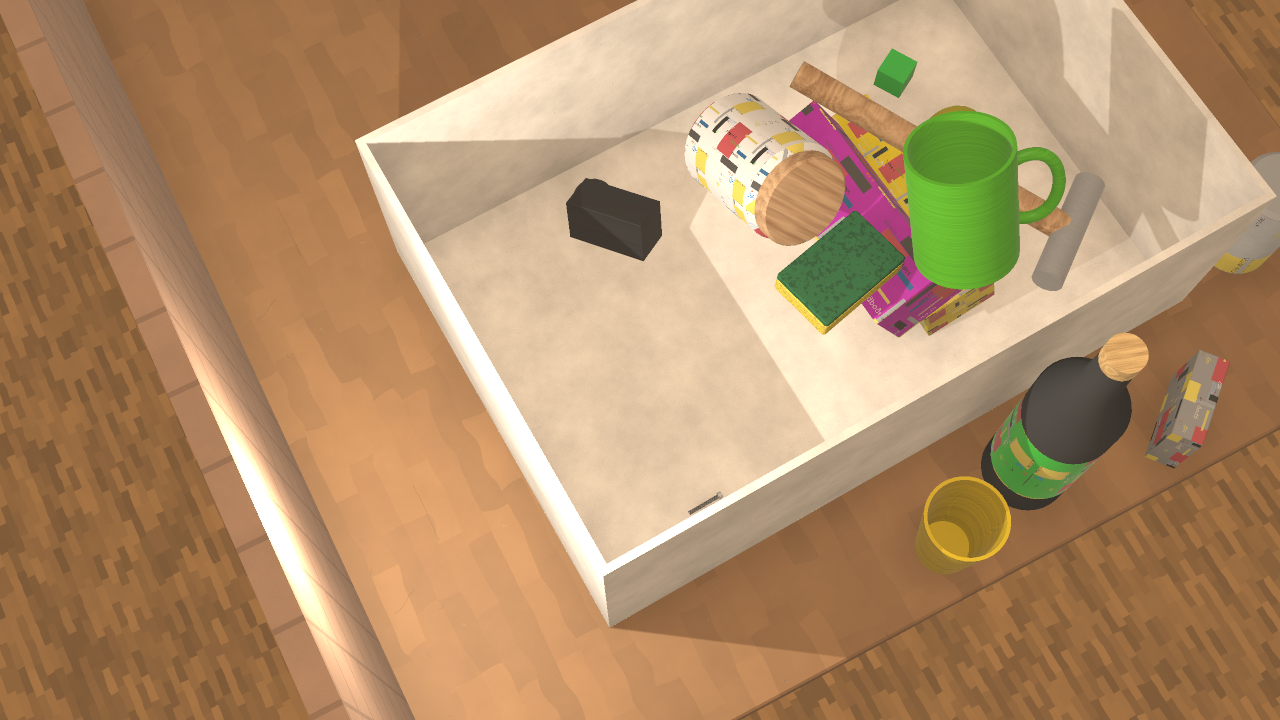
the mug at (x=972, y=214)/the cube at (x=895, y=73) farther from lens - the cube
camera range to the hammer at (x=895, y=133) - 1.28 m
depth at the surface at (x=1118, y=446) - 1.34 m
the jar at (x=764, y=169) depth (from camera) - 1.18 m
Distance (the cube at (x=895, y=73), the hammer at (x=895, y=133)) - 0.17 m
